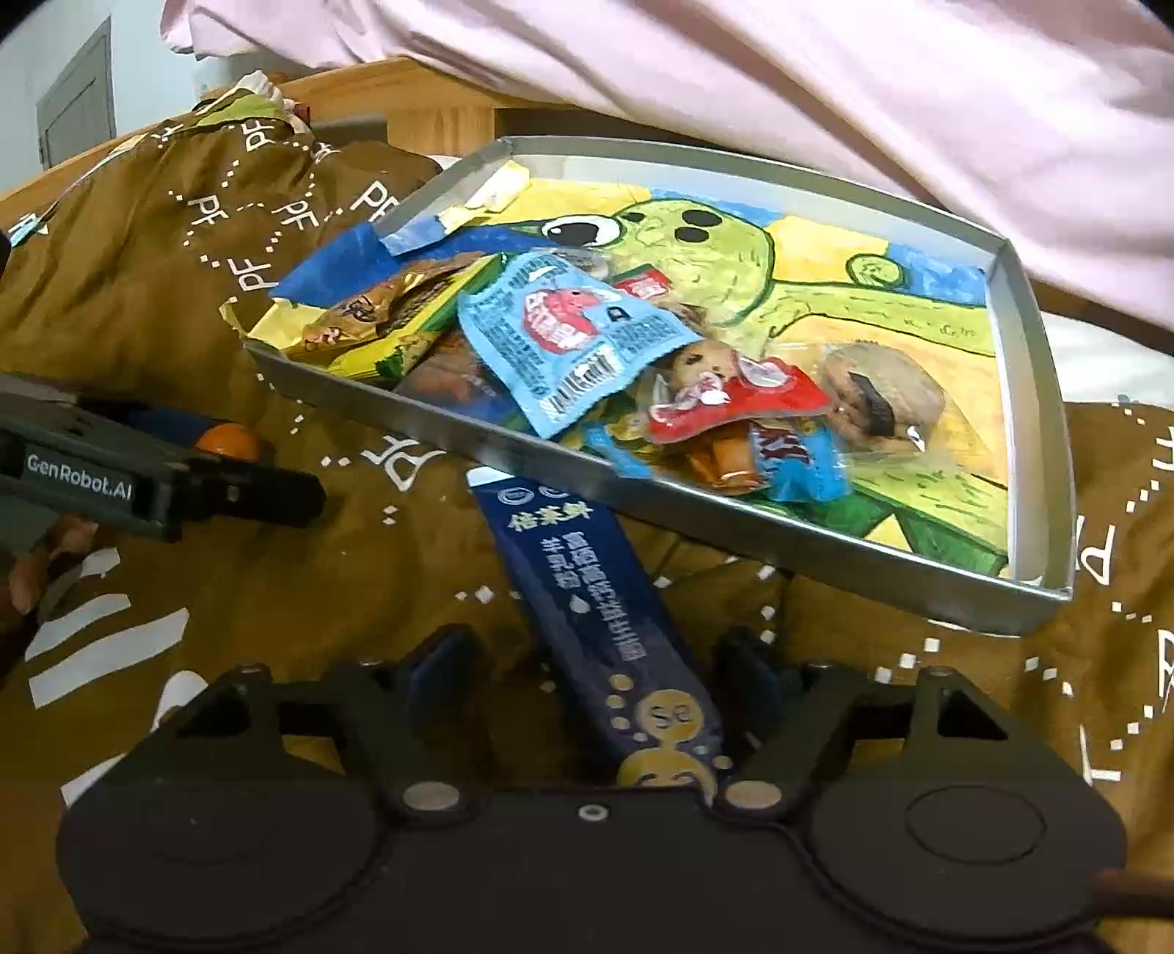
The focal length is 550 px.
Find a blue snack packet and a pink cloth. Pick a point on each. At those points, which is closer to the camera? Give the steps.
Blue snack packet: at (617, 650), depth ≈ 13.4 cm
Pink cloth: at (731, 74), depth ≈ 24.7 cm
Depths: 13.4 < 24.7
Closer: blue snack packet
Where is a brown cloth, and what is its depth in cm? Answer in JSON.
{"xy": [328, 581], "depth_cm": 17.2}
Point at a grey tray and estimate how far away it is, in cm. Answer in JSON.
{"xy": [899, 577], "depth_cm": 13.7}
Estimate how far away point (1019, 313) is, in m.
0.202
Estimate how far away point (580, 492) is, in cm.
18.1
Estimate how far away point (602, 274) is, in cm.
26.3
